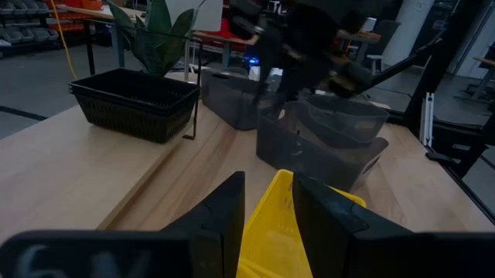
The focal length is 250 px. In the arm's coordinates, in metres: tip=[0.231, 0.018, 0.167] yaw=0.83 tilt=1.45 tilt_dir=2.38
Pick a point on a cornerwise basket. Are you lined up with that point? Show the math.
Cornerwise basket: pixel (270, 224)
Going straight down, the gripper lands: below the image
Offset right in the image ≈ 0.043 m
Offset up in the image ≈ 0.150 m
Image right, in the arm's axes = (cos(yaw), sin(yaw)) = (cos(0.83), sin(0.83)) = (0.675, 0.738)
Image up, in the arm's axes = (-sin(yaw), cos(yaw)) = (-0.738, 0.675)
Move = offset right × image right + offset up × image up = 0.043 × (0.675, 0.738) + 0.150 × (-0.738, 0.675) = (-0.082, 0.133) m
Target = tip + move = (0.231, 0.018) + (-0.082, 0.133) = (0.149, 0.151) m
Distance to move = √((-0.082)² + 0.133²) = 0.156 m
Lined up (within 0.02 m)? 0.156 ≥ 0.02, so no
